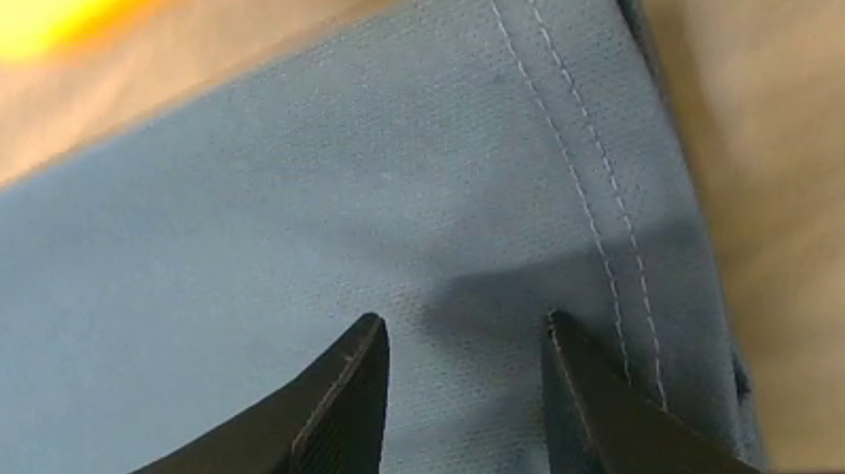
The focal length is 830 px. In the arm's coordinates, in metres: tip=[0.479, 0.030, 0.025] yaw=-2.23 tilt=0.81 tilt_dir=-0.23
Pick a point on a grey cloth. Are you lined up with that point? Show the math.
Grey cloth: pixel (462, 168)
Going straight down, the gripper lands at: (481, 322)
Gap right in the image ≈ -0.001 m
Gap up in the image ≈ 0.029 m
Image right, in the arm's axes = (cos(yaw), sin(yaw)) = (cos(-2.23), sin(-2.23)) = (-0.612, -0.790)
Image up, in the arm's axes = (-sin(yaw), cos(yaw)) = (0.790, -0.612)
Move = gap right × image right + gap up × image up = -0.001 × (-0.612, -0.790) + 0.029 × (0.790, -0.612) = (0.024, -0.017) m
Goal = tip + move = (0.479, 0.030) + (0.024, -0.017) = (0.503, 0.013) m
Distance to move = √(0.024² + (-0.017)²) = 0.029 m
Lined up (within 0.02 m)? 0.029 ≥ 0.02, so no
